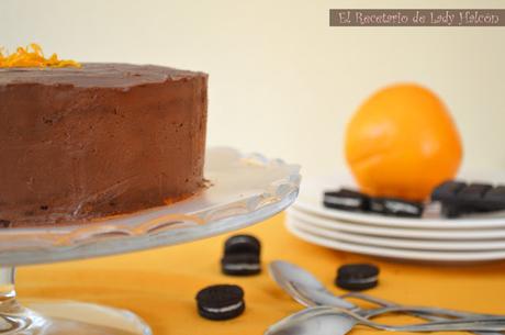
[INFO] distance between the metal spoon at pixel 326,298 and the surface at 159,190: 14.8 cm
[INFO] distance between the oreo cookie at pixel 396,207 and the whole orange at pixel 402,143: 8.2 cm
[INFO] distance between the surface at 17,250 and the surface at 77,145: 10.9 cm
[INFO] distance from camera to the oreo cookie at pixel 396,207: 97.0 cm
